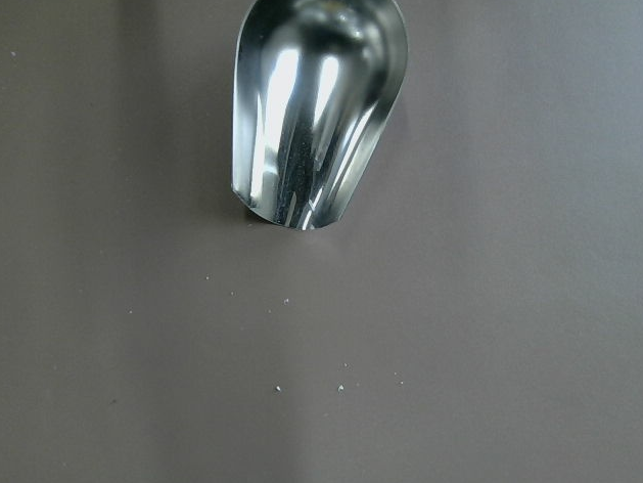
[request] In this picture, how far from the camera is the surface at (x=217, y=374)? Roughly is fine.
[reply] roughly 30 cm
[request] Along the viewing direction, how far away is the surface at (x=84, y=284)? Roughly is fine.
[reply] roughly 31 cm
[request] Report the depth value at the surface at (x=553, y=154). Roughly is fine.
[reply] roughly 30 cm
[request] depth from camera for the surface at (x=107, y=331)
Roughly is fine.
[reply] roughly 31 cm
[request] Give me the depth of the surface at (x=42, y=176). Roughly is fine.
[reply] roughly 31 cm
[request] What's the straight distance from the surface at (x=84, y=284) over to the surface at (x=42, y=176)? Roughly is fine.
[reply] roughly 8 cm
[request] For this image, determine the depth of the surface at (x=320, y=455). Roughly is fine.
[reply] roughly 30 cm
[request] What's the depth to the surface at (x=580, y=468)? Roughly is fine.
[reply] roughly 29 cm
